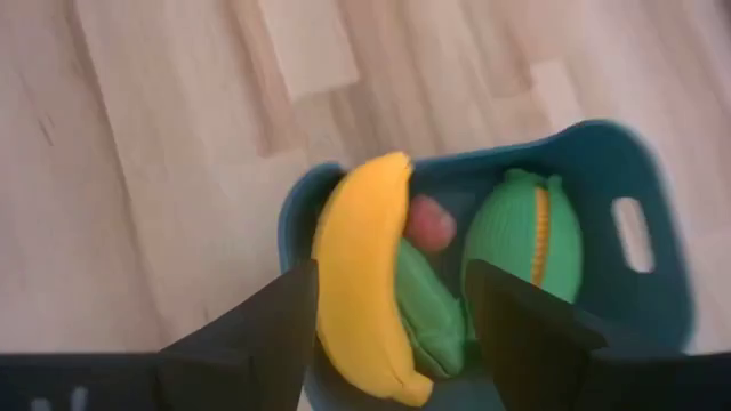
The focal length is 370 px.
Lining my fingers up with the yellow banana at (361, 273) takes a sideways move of 11 millimeters left.
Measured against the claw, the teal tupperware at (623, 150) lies right.
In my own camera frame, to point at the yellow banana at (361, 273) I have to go down.
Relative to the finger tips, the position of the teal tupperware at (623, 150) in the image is higher.
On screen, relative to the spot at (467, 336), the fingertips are higher.
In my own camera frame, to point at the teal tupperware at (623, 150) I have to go up.
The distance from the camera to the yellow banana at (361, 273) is 129 millimeters.
